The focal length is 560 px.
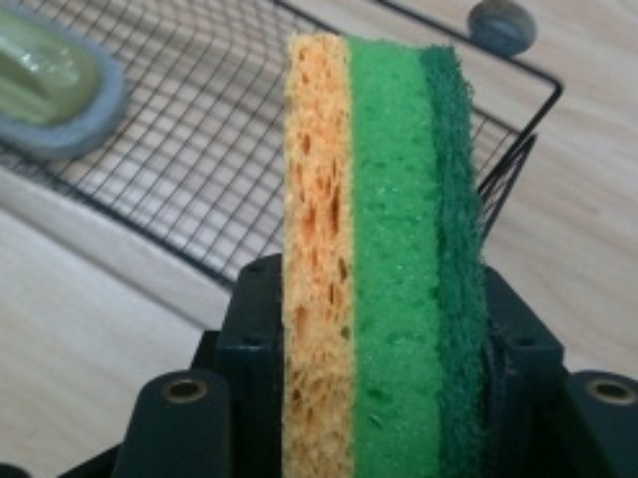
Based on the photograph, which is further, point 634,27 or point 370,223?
point 634,27

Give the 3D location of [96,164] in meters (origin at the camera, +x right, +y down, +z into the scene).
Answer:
(-0.137, -0.046, 0.347)

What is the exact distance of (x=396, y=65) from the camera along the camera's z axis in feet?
0.278

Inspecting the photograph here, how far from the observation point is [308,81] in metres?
0.083

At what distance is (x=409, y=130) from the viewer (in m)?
0.080

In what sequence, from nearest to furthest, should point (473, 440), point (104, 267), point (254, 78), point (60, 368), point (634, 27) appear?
point (473, 440) < point (60, 368) < point (104, 267) < point (254, 78) < point (634, 27)

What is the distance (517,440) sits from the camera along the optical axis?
75 millimetres

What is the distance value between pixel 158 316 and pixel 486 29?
0.994ft

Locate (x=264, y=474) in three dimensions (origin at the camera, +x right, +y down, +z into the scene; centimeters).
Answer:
(-0.8, 3.3, 7.7)

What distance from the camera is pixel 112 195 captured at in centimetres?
34.0

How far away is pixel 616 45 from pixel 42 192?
39.8cm

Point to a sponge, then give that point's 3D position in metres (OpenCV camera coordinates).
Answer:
(386,303), at (0.009, 0.008, 0.073)

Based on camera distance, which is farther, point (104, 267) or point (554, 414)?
point (104, 267)

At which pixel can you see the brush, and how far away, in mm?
(11, 73), 321 mm

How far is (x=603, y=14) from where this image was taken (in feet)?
1.353

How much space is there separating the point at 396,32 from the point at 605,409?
36.9cm

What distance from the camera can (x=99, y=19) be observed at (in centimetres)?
38.5

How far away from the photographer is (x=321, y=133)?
79 mm

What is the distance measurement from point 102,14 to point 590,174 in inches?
13.47
